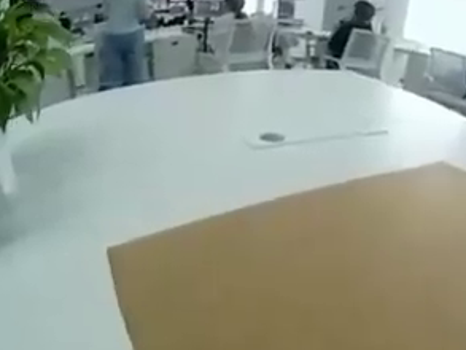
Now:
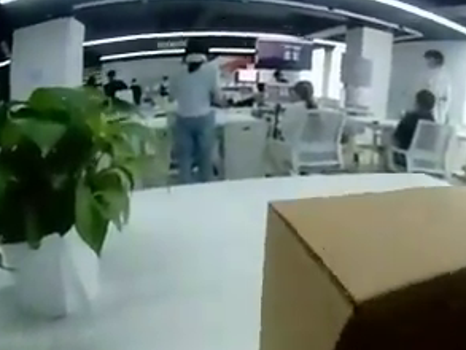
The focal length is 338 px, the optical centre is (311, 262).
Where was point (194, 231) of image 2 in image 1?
[110, 125]
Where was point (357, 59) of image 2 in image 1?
out of view
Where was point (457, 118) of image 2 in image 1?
[396, 31]
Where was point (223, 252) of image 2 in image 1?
[135, 136]
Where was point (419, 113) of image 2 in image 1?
[354, 23]
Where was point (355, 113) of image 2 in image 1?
[288, 24]
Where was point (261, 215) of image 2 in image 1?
[176, 105]
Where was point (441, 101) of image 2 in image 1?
[379, 11]
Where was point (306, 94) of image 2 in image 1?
[236, 5]
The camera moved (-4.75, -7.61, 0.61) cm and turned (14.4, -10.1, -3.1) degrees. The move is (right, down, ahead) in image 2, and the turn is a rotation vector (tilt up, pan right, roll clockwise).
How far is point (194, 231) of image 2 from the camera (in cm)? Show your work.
Match in image 1: (110, 125)
Lens distortion: too large to triangulate
Depth ≈ 64.3 cm
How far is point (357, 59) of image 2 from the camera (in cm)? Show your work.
Match in image 1: out of view, so can't triangulate
Depth ≈ 343.3 cm
